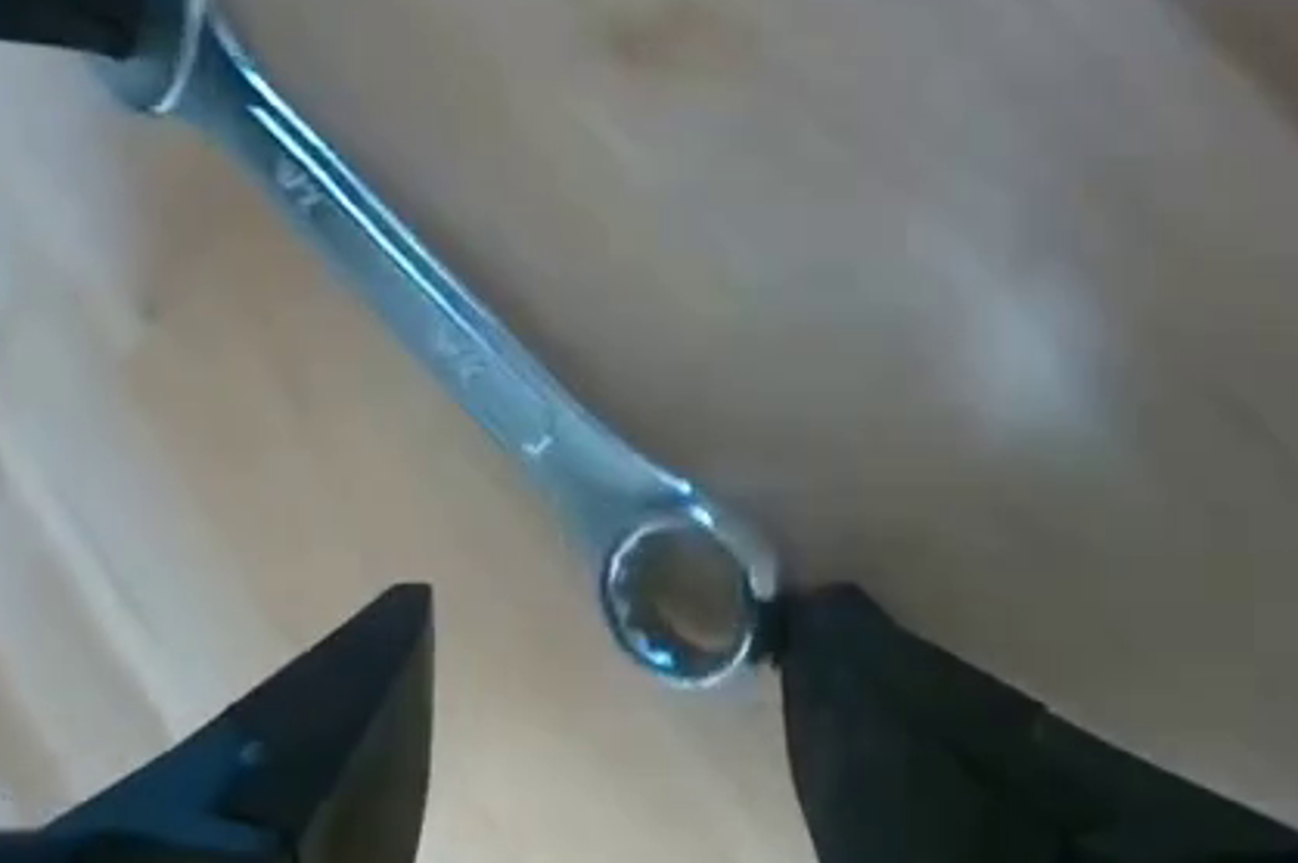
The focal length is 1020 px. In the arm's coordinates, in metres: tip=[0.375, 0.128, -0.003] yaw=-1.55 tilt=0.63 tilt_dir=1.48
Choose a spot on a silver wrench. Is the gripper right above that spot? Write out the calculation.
Silver wrench: pixel (638, 513)
Spot straight below the gripper: (674, 614)
Gap right in the image ≈ -0.005 m
Gap up in the image ≈ 0.011 m
Image right, in the arm's axes = (cos(yaw), sin(yaw)) = (cos(-1.55), sin(-1.55)) = (0.021, -1.000)
Image up, in the arm's axes = (-sin(yaw), cos(yaw)) = (1.000, 0.021)
Move = gap right × image right + gap up × image up = -0.005 × (0.021, -1.000) + 0.011 × (1.000, 0.021) = (0.011, 0.005) m
Target = tip + move = (0.375, 0.128) + (0.011, 0.005) = (0.386, 0.133) m
Length of the move = √(0.011² + 0.005²) = 0.012 m
Lined up (within 0.02 m)? 0.012 < 0.02, so yes
